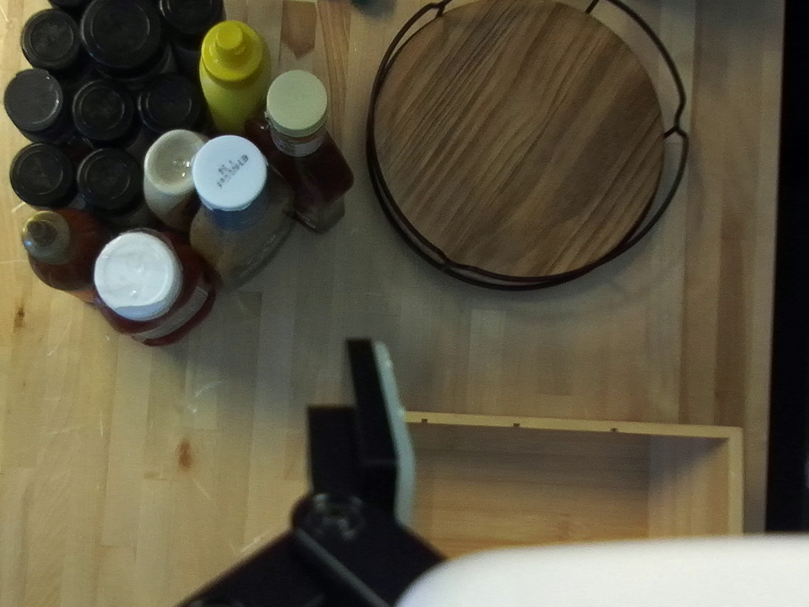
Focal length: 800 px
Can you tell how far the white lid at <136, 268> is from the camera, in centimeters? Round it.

Approximately 49cm

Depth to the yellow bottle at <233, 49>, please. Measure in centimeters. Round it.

Approximately 50cm

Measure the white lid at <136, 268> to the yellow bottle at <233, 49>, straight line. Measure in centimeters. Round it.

Approximately 15cm

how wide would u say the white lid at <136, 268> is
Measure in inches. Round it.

Approximately 2in

